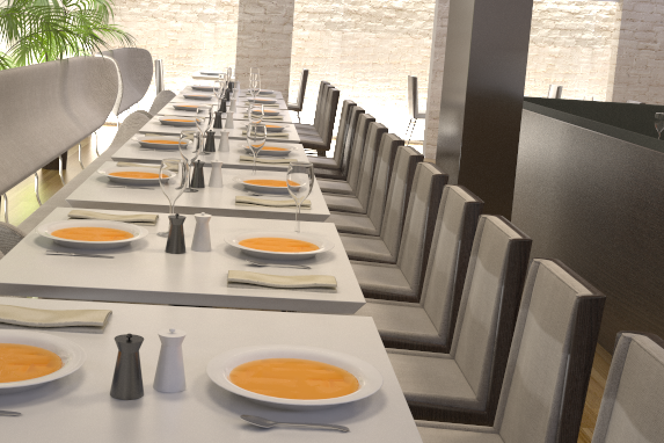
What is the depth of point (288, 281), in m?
2.61
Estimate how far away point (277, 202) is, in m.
3.76
